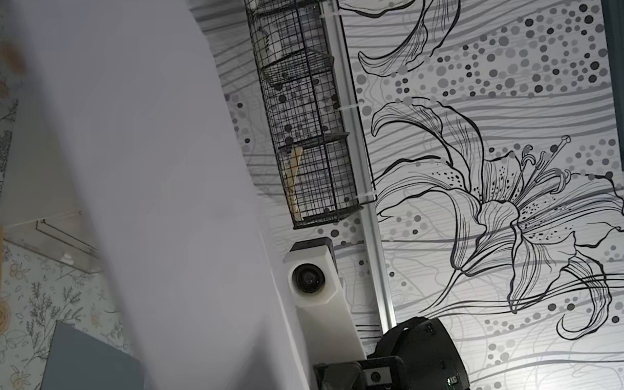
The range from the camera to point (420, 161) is 677 mm.
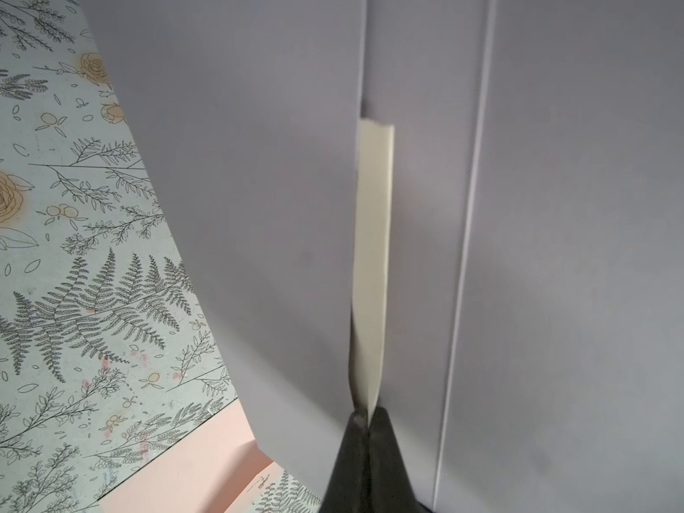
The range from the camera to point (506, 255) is 48 mm.
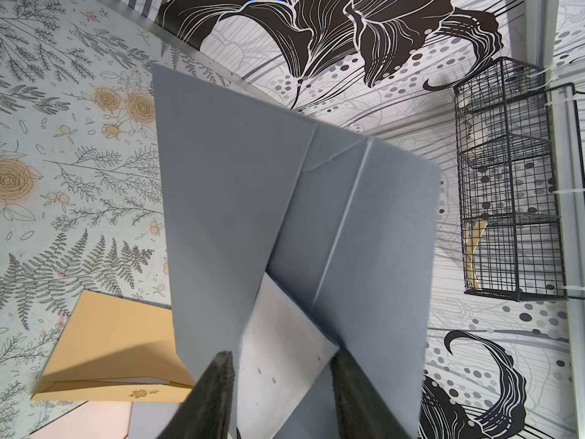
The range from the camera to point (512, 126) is 509 mm.
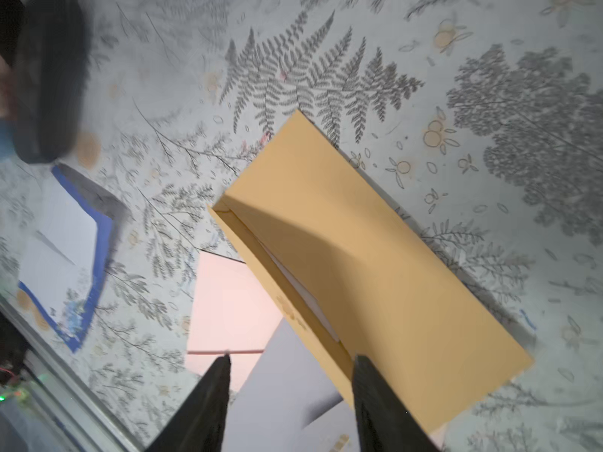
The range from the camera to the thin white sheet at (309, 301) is 192 mm.
